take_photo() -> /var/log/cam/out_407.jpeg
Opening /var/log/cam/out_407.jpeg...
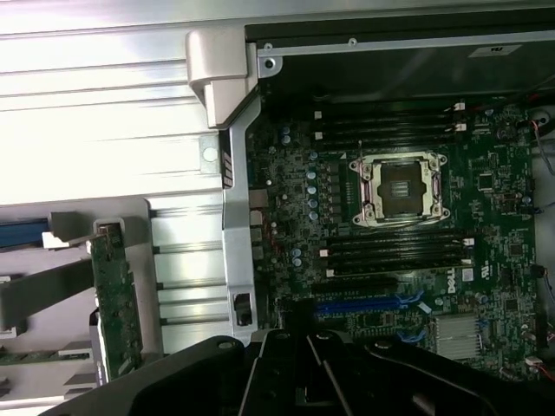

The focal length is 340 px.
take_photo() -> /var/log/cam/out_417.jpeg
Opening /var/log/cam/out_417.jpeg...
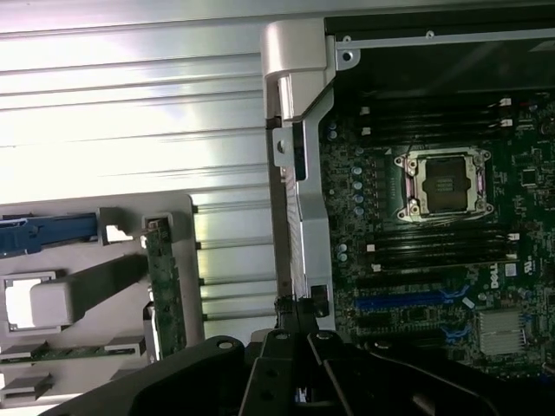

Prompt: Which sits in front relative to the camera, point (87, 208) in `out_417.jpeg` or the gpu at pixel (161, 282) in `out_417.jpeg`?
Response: It looks like the gpu at pixel (161, 282) in `out_417.jpeg` is nearer.

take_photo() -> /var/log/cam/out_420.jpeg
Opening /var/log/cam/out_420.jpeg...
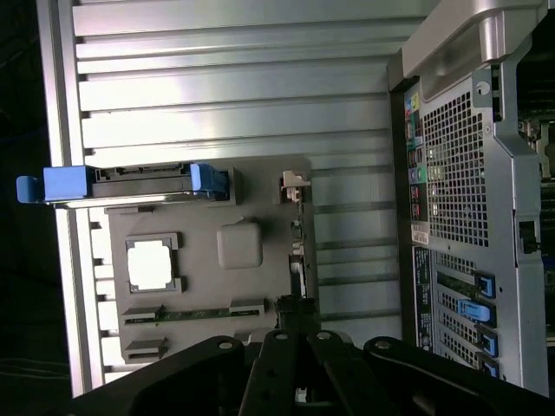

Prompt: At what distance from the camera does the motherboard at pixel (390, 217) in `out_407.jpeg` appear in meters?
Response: It's 0.351 metres away.

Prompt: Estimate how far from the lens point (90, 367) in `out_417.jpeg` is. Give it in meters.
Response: It's roughly 0.366 metres from the lens.

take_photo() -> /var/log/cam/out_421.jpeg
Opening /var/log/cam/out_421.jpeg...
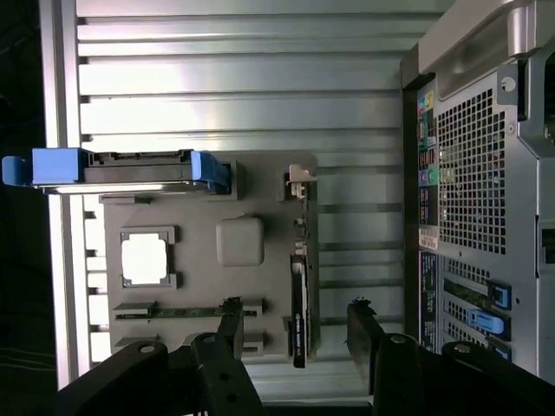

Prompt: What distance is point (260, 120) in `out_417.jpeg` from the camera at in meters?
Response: It's roughly 0.364 metres from the lens.

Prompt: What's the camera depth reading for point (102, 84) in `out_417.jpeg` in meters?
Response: About 0.363 metres.

